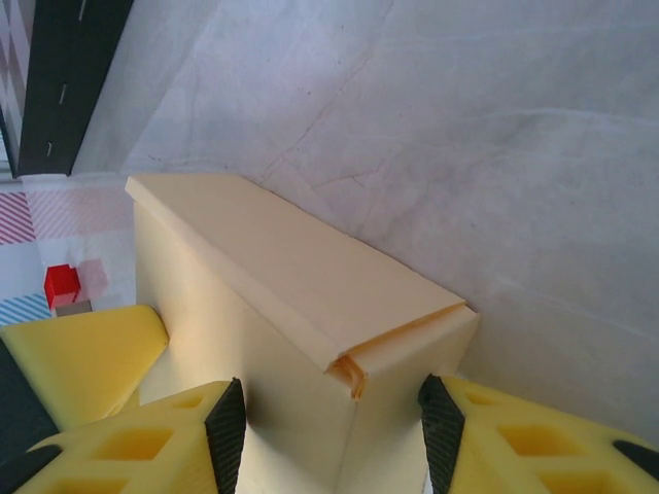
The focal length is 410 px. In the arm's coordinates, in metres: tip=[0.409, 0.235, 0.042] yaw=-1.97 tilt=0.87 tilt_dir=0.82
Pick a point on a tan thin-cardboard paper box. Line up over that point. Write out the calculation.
Tan thin-cardboard paper box: at (333, 333)
Where the gripper would land: (331, 400)
Error right in the image ≈ 0.010 m
Error up in the image ≈ 0.022 m
Image right, in the arm's axes = (cos(yaw), sin(yaw)) = (cos(-1.97), sin(-1.97)) = (-0.389, -0.921)
Image up, in the arm's axes = (-sin(yaw), cos(yaw)) = (0.921, -0.389)
Move = error right × image right + error up × image up = 0.010 × (-0.389, -0.921) + 0.022 × (0.921, -0.389) = (0.016, -0.018) m
New position = tip + move = (0.409, 0.235) + (0.016, -0.018) = (0.425, 0.217) m
Distance to move = √(0.016² + (-0.018)²) = 0.024 m
Lined up before the move (within 0.02 m)? 0.024 ≥ 0.02, so no
